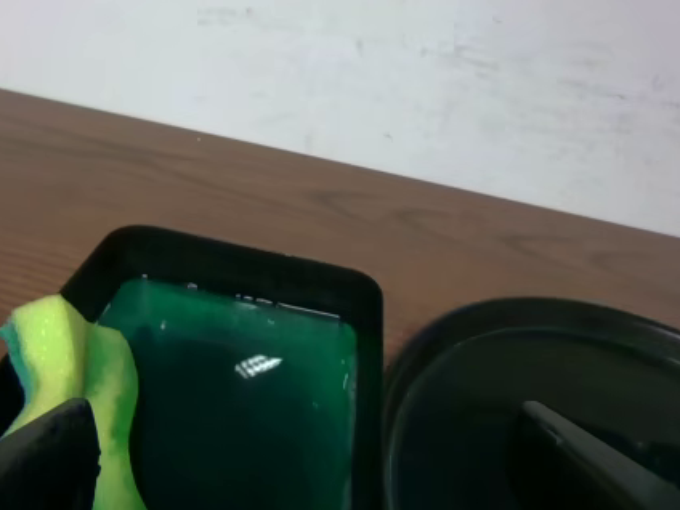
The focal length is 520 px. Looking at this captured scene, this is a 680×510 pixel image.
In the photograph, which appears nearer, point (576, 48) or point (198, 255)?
point (198, 255)

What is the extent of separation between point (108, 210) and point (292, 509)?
0.976 ft

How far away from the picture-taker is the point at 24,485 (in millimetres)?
70

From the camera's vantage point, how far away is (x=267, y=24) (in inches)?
20.82

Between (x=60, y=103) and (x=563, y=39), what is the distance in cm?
55.7

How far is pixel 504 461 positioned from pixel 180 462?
0.591ft

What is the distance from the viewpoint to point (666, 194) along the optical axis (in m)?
0.606

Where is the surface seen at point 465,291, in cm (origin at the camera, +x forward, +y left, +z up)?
(44.7, -10.5, -3.0)

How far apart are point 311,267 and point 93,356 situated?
0.510 feet

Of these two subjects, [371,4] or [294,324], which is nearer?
[294,324]

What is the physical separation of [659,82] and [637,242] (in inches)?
6.74

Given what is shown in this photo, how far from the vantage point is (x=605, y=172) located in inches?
23.45

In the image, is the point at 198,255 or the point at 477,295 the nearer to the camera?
the point at 198,255

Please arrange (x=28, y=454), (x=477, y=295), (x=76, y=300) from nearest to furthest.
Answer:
(x=28, y=454) < (x=76, y=300) < (x=477, y=295)

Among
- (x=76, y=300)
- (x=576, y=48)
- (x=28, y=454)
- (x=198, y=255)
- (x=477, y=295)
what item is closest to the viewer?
(x=28, y=454)

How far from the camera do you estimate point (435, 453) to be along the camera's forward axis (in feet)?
0.979

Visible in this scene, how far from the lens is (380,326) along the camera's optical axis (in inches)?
13.04

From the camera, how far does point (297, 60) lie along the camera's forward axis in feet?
1.797

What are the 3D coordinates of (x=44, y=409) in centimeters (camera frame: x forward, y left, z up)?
(21.2, 12.5, -6.6)

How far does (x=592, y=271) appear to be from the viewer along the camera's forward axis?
0.521m

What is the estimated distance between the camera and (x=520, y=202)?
62.2 cm

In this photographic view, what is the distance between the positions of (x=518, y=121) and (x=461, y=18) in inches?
4.99

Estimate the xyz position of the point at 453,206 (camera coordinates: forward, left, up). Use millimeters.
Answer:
(579, -122, 54)
